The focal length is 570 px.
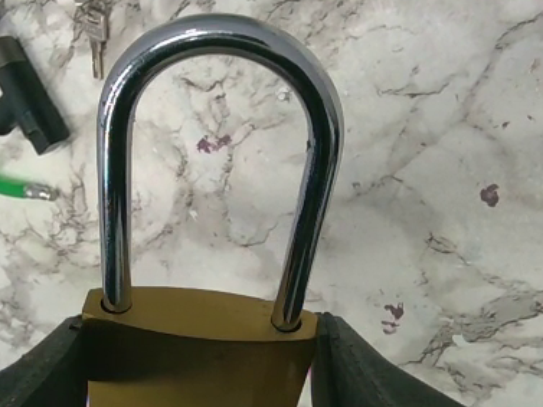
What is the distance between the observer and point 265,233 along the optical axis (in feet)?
1.04

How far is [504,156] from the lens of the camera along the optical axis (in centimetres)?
23.4

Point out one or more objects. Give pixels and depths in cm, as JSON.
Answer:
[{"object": "brass padlock", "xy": [187, 391], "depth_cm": 13.5}]

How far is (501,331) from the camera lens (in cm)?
26.0

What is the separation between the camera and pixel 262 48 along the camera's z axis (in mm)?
103

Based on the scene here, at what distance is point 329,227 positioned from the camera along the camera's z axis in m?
0.29

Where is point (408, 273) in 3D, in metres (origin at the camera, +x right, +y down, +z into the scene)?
(0.066, 0.035, 0.277)

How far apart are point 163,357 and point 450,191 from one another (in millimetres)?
163

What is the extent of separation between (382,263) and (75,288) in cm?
27.5

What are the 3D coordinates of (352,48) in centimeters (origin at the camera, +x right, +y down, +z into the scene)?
(3.4, -6.6, 25.3)

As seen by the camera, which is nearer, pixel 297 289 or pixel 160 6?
pixel 297 289

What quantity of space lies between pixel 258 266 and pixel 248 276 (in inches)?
0.47

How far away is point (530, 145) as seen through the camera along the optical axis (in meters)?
0.23

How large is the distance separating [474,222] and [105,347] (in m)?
0.18

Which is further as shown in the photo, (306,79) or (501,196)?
(501,196)

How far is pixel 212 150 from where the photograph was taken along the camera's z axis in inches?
12.45

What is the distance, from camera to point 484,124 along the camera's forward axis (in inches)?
9.20

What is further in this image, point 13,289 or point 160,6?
point 13,289
